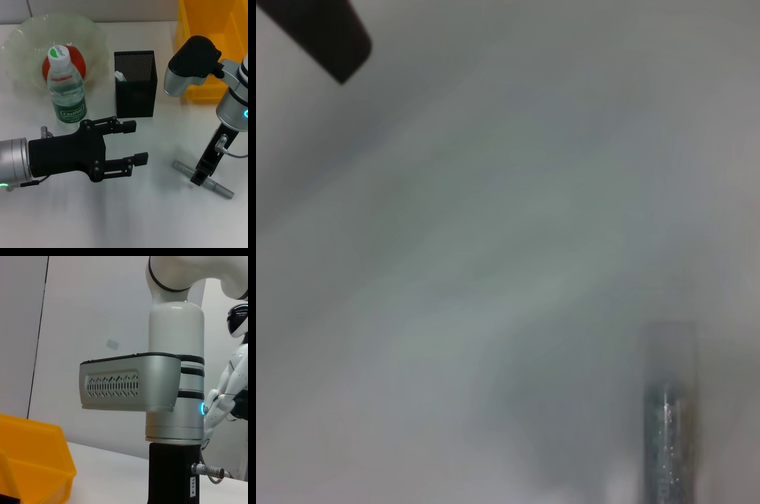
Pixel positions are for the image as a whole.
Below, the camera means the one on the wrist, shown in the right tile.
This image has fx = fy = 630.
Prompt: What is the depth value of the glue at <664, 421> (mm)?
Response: The glue at <664, 421> sits about 187 millimetres away.

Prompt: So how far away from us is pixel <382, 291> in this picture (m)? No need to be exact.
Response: 0.21 metres.

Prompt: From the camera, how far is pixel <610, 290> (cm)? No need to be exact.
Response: Maybe 20 centimetres.

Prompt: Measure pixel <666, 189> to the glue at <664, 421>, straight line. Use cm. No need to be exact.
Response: I get 7 centimetres.

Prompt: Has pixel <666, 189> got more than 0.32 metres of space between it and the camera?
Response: No

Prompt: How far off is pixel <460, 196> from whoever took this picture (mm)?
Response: Maybe 209 millimetres.

